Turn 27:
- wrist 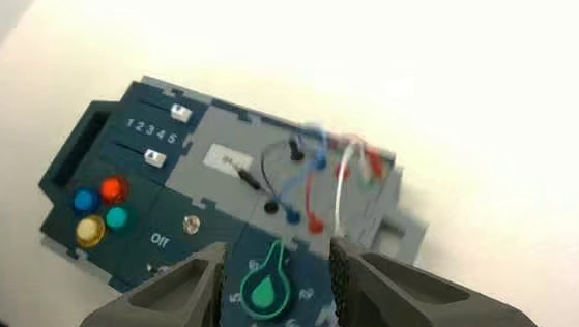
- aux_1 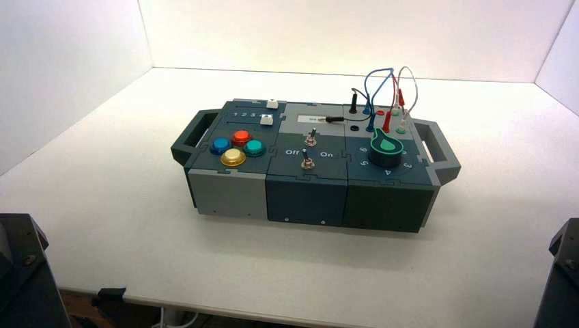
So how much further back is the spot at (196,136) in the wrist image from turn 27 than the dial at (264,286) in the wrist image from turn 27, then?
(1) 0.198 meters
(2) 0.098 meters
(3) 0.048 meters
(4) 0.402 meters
(2)
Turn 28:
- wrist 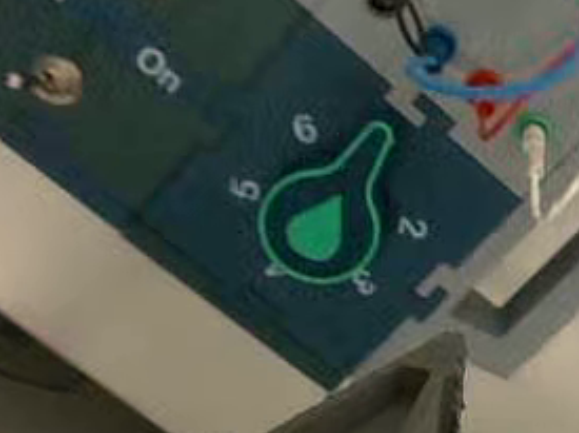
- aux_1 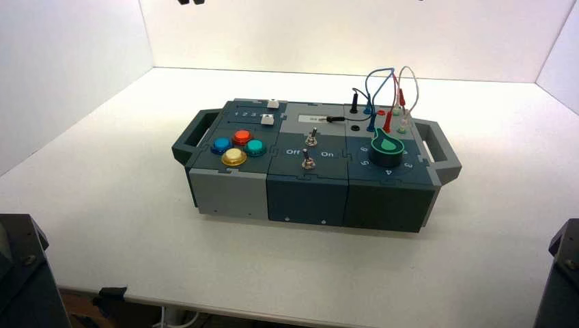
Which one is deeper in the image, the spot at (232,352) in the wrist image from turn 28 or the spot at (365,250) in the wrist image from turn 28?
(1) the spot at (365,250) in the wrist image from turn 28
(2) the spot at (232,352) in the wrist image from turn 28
(2)
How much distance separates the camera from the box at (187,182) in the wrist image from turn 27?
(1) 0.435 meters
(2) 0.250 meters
(1)
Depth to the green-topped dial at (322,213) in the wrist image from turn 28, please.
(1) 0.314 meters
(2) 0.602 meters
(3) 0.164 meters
(1)
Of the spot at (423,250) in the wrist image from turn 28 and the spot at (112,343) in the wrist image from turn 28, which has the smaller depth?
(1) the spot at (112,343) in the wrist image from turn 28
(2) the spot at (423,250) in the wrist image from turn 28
(2)
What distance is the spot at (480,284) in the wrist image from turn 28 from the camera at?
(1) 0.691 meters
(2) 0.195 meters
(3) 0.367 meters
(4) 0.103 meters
(3)
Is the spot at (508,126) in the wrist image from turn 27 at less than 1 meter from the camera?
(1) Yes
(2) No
(1)
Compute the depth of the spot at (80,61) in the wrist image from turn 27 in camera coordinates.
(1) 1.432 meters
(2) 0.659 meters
(2)
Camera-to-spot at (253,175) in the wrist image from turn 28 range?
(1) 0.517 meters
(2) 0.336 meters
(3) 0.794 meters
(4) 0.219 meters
(2)
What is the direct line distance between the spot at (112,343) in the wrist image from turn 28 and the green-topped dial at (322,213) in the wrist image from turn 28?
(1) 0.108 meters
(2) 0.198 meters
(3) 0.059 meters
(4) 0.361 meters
(2)
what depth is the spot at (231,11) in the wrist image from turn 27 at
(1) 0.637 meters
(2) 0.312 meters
(1)
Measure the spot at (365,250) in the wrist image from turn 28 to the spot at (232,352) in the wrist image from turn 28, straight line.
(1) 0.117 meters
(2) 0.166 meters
(2)
